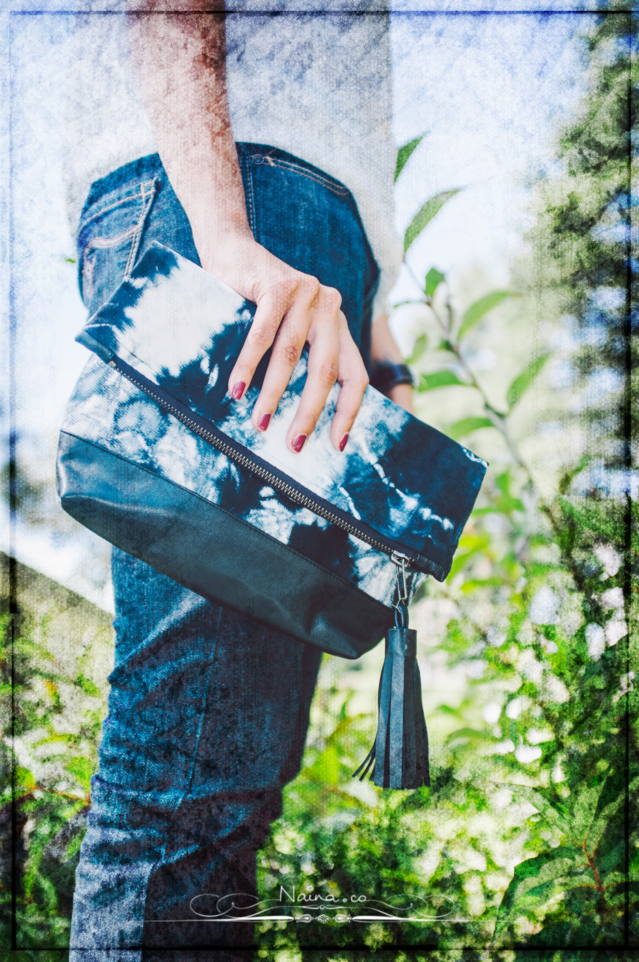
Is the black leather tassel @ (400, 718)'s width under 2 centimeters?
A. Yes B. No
B
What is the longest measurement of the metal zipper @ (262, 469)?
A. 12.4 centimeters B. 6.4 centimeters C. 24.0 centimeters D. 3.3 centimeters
C
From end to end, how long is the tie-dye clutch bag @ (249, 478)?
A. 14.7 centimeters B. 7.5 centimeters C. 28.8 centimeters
C
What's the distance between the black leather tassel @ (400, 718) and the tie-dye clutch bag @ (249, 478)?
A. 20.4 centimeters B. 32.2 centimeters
A
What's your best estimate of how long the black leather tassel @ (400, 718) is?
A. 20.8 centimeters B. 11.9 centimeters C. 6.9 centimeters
B
